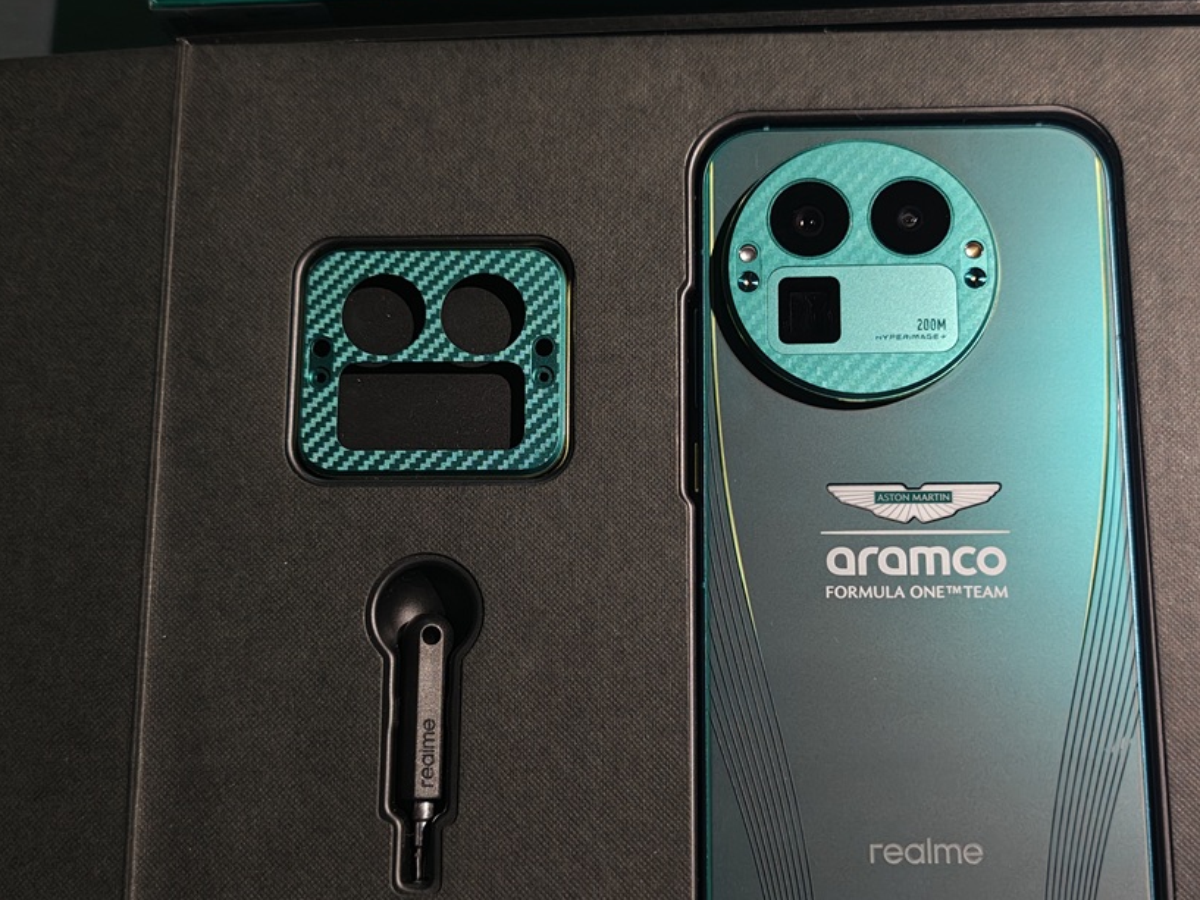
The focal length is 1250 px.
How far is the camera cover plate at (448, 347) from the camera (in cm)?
23.3
